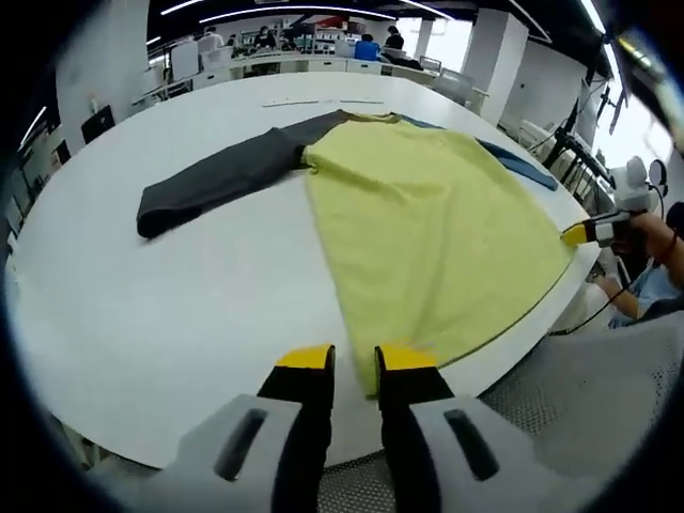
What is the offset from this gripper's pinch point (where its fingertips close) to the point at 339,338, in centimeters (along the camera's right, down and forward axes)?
(-0.5, 0.4, 1.2)

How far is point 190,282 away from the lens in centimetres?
14.2

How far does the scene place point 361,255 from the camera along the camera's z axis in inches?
6.97

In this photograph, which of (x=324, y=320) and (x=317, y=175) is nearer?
(x=324, y=320)

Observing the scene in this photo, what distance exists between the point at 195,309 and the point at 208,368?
0.148 feet

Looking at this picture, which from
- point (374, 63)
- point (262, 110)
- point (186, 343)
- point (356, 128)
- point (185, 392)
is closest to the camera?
point (185, 392)

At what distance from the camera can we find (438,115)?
1.620 feet

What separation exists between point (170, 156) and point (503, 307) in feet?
1.594

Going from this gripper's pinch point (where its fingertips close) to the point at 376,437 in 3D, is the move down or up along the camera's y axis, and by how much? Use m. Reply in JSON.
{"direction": "down", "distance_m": 0.059}

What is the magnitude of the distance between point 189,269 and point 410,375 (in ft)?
0.572

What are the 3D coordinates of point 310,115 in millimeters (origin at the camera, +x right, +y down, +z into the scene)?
(-78, -257, 364)

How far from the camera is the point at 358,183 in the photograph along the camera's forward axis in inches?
9.10

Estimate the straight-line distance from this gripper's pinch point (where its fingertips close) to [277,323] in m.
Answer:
0.048

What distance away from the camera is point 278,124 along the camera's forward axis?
32.8 cm

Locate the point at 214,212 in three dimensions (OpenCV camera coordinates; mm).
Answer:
(-135, -40, 190)

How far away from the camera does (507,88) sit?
105.13 inches

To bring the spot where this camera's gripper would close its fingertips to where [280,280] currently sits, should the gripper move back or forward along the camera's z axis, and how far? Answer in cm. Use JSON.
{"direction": "forward", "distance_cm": 3.2}

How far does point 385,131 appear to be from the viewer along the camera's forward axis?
1.083 ft

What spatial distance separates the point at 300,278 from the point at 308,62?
2426 mm

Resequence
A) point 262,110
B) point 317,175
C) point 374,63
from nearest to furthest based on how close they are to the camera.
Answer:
point 317,175
point 262,110
point 374,63

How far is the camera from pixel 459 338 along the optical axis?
0.463 feet

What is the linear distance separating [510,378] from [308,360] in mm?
155

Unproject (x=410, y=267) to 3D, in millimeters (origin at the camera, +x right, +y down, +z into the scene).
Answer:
(47, 12, 175)

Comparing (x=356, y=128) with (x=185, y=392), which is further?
(x=356, y=128)

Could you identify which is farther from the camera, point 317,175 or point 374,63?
point 374,63

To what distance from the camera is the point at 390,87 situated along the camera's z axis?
67.4 cm

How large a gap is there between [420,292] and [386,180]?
0.133 metres
